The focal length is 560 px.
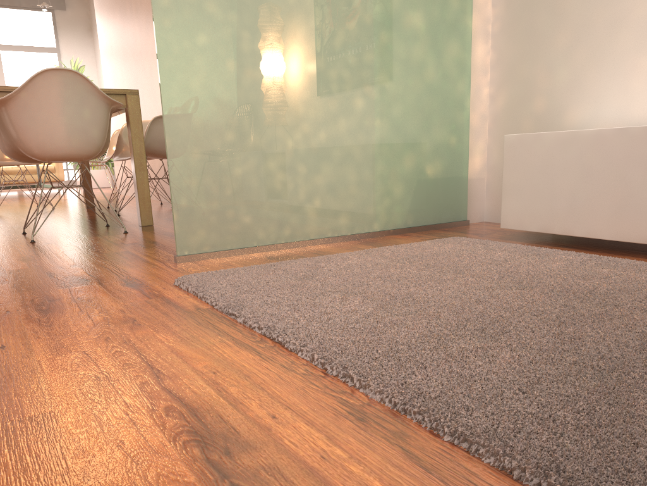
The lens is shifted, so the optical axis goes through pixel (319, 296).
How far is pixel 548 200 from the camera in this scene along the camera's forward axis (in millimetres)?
2207

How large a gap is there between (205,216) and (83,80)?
1.29 metres

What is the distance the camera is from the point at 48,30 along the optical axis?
1008 cm

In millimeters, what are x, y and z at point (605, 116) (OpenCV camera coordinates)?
(1241, -784, 2417)

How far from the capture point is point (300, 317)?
51.4 inches

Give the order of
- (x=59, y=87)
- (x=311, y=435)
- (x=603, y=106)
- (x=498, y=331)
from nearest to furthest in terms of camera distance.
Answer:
(x=311, y=435), (x=498, y=331), (x=603, y=106), (x=59, y=87)

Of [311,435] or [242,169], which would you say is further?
[242,169]

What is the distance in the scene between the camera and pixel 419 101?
2648 millimetres

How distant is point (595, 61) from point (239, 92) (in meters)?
1.54

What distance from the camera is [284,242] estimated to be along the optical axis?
241 cm

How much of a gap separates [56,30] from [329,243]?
10130 millimetres

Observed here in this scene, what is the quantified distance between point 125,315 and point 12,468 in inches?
29.6

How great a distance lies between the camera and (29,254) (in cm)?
256

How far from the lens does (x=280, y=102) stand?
7.49ft

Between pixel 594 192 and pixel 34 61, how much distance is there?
1082 cm

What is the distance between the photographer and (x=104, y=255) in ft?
7.95

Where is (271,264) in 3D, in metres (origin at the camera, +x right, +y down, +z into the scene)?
(-0.17, -0.11, 1.95)

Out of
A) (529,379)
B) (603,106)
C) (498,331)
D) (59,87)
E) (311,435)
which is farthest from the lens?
(59,87)

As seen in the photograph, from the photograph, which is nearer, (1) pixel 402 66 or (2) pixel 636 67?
(2) pixel 636 67

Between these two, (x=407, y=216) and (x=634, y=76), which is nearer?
(x=634, y=76)

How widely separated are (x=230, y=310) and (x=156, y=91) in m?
4.59

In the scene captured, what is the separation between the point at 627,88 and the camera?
2321 mm

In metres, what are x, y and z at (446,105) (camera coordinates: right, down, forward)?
(0.62, -0.94, 2.74)
